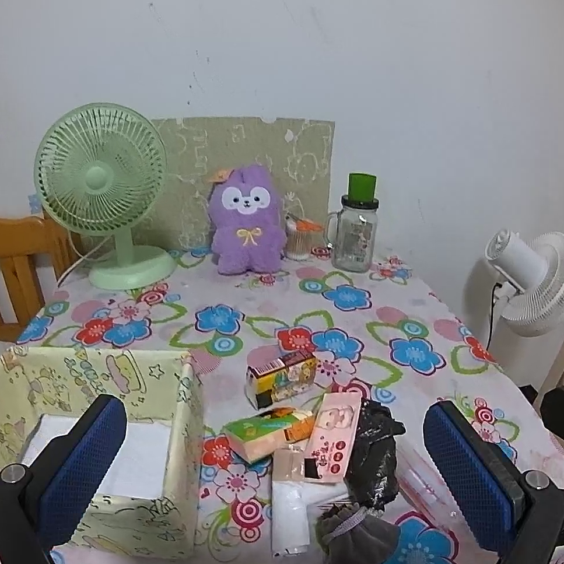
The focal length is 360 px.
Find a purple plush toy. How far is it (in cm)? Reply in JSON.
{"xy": [244, 207], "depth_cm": 65.1}
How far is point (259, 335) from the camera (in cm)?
49.6
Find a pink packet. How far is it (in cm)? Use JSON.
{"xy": [328, 449], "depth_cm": 28.3}
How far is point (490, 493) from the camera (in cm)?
6.3
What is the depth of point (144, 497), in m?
0.261
